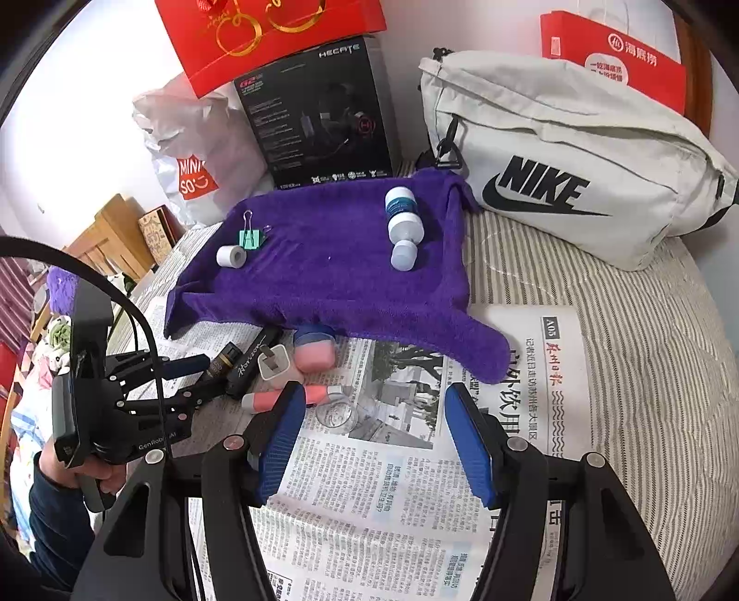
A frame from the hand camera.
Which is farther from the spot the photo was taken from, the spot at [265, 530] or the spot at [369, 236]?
the spot at [369, 236]
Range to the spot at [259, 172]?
41.8 centimeters
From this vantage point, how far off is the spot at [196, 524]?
14.9 centimeters
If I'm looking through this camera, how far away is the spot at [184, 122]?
27.0 centimeters
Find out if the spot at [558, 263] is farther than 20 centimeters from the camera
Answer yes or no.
yes
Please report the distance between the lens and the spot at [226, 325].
28.4 centimeters
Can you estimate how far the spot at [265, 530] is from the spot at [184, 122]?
49.4 centimeters
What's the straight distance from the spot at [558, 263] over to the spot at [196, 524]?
41.6 centimeters
